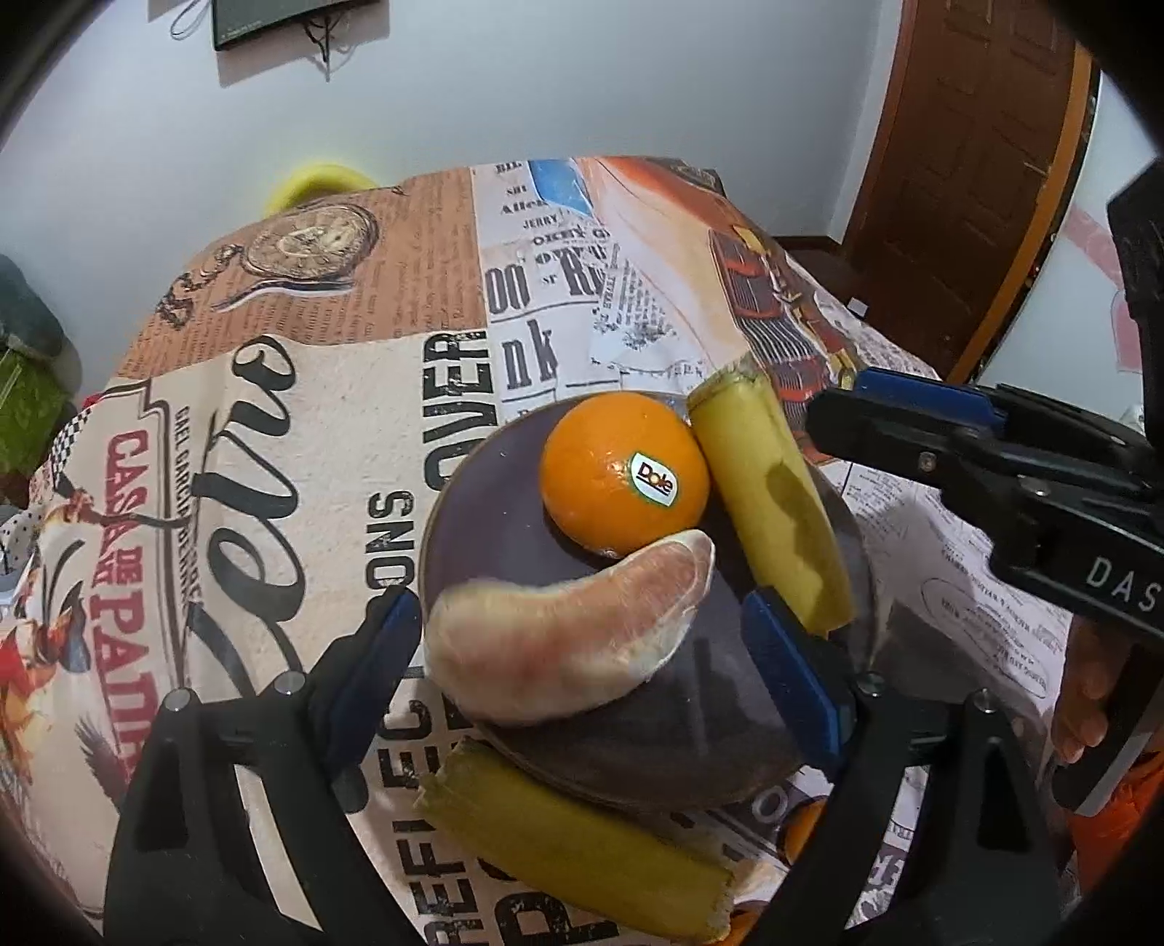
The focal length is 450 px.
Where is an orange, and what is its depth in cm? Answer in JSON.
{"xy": [624, 477], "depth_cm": 15.1}
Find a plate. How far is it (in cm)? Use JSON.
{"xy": [697, 737], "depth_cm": 13.6}
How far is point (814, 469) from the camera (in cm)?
20.7
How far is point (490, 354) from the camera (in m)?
0.268
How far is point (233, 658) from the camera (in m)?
0.137
